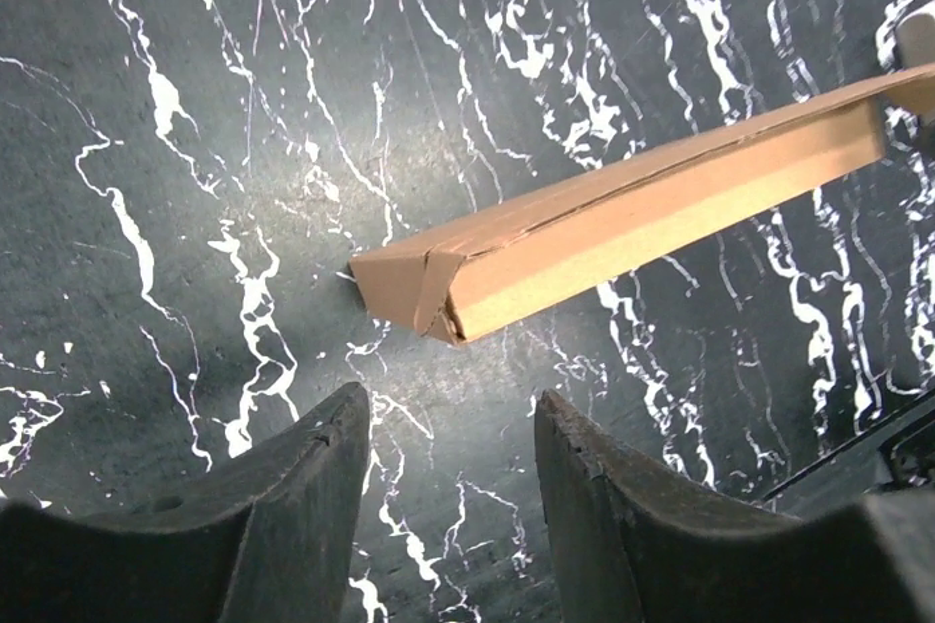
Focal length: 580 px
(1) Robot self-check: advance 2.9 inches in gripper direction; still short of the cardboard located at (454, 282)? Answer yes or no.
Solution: no
